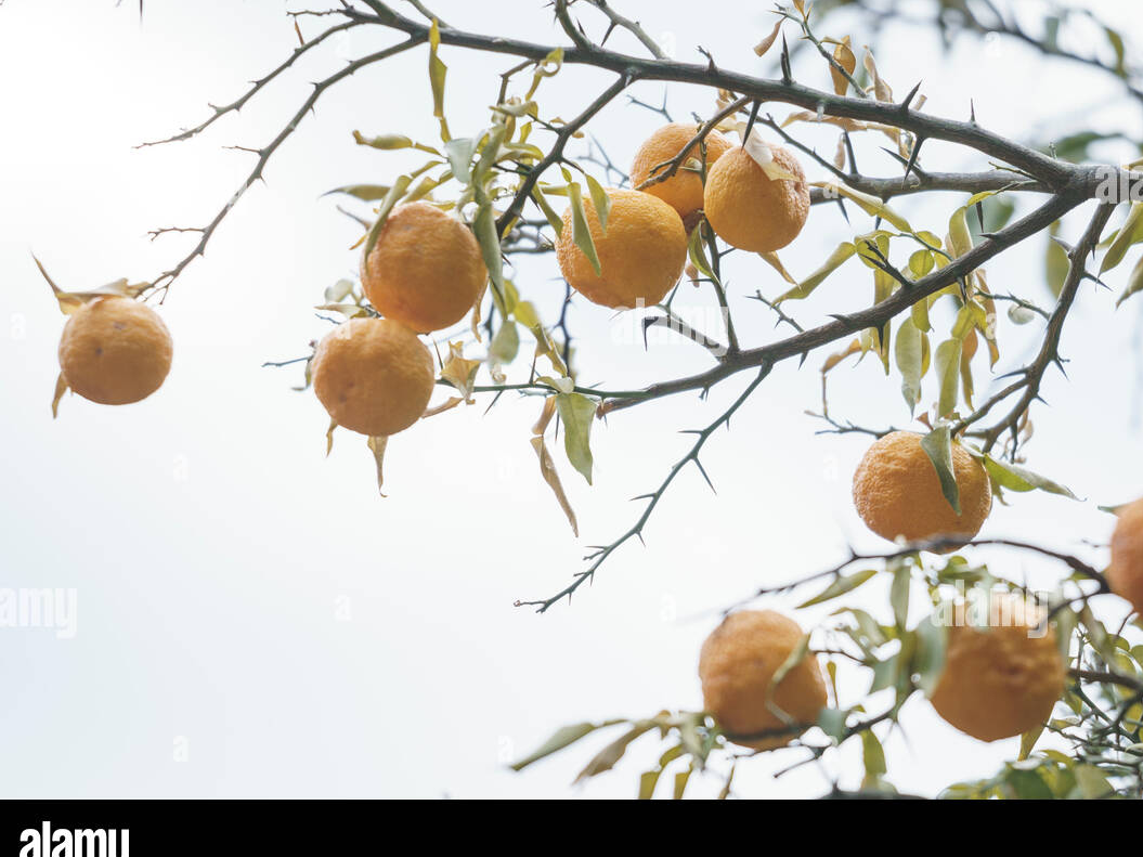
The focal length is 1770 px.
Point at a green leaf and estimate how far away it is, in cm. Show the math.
Location: (438, 73)
Opposite edges: (434, 23), (442, 126)
Span in the image = √((442 − 434)² + (126 − 23)²) = 103 px
Physical span ≈ 5.2 cm
Depth = focal length × physical span / span in the image = 1770 × 5.2 / 103 = 89.4 cm
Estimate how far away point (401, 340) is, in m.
0.936
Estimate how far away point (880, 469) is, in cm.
101.3
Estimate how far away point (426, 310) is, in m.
0.918
